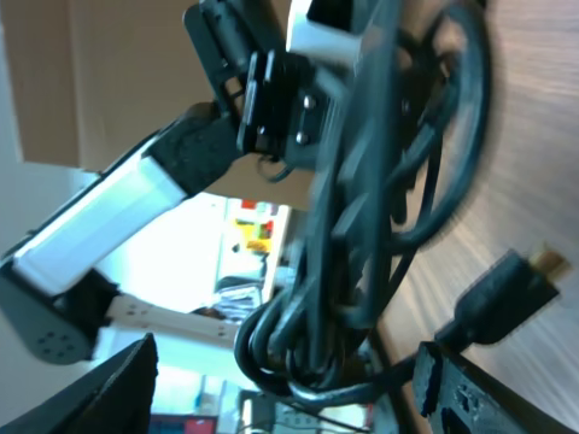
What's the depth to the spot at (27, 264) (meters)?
0.362 meters.
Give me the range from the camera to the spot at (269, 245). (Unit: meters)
2.348 meters.
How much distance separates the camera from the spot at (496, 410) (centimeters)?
6.3 centimeters.
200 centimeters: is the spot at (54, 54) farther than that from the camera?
No.
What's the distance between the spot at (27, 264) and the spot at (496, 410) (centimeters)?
40.9 centimeters.
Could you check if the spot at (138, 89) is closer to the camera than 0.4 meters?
No.
